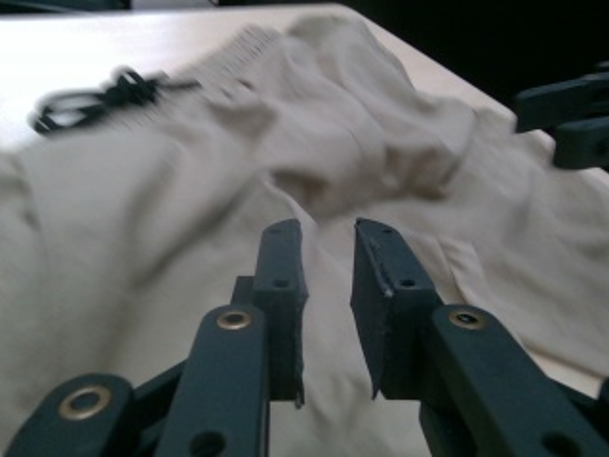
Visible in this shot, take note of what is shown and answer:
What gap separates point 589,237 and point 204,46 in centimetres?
39.7

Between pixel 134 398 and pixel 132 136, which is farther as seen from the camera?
pixel 132 136

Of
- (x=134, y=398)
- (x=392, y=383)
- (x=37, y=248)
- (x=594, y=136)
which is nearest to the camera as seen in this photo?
(x=134, y=398)

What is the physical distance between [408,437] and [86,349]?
0.154 meters

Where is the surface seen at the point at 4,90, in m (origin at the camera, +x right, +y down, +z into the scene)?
(-0.210, -0.097, 0.279)

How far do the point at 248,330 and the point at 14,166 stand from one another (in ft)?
0.537

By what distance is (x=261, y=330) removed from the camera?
0.225ft

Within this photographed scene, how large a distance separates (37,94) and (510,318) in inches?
14.28

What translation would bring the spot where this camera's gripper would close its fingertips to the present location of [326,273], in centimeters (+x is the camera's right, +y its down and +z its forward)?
(0.8, 2.0, 13.8)

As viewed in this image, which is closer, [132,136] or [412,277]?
[412,277]

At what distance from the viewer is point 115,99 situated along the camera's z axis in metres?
0.277

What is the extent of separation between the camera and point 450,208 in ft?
1.119

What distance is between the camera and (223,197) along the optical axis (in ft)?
0.751

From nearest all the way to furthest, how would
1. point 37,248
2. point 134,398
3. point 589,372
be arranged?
point 134,398 → point 37,248 → point 589,372

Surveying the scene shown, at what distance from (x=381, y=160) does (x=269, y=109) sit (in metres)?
0.087

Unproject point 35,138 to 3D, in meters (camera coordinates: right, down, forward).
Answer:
(-0.175, -0.059, 0.259)

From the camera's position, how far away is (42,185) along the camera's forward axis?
0.172 meters

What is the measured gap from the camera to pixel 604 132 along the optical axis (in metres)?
0.205

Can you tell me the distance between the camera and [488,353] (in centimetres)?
6.2

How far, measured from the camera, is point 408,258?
0.287 ft

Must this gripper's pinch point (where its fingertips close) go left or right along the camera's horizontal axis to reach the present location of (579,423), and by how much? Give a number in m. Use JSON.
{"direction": "right", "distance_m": 0.027}

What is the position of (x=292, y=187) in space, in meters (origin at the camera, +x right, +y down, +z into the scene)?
(-0.008, -0.026, 0.259)

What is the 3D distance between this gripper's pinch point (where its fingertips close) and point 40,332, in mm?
116

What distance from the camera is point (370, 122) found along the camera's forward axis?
11.77 inches

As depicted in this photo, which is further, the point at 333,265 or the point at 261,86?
the point at 261,86

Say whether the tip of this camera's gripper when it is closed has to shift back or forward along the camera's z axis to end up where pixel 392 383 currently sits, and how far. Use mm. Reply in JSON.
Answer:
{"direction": "back", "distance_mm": 35}

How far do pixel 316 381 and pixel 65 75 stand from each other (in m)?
0.293
